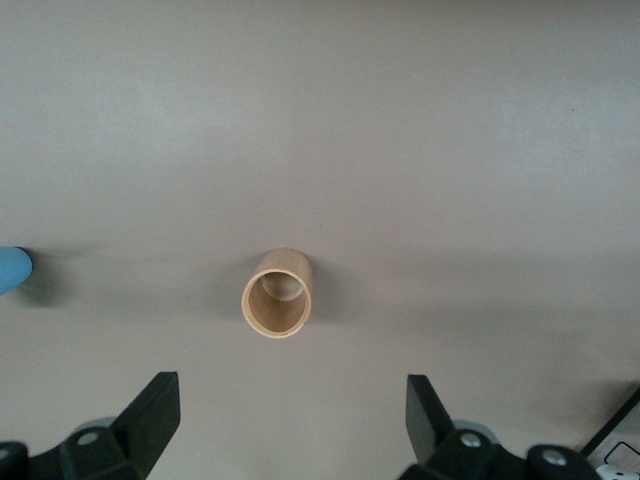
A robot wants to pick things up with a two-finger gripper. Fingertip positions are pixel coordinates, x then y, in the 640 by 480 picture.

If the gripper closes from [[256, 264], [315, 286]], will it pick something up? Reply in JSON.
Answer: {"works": true}

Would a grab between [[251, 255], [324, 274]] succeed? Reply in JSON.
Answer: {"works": false, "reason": "slips"}

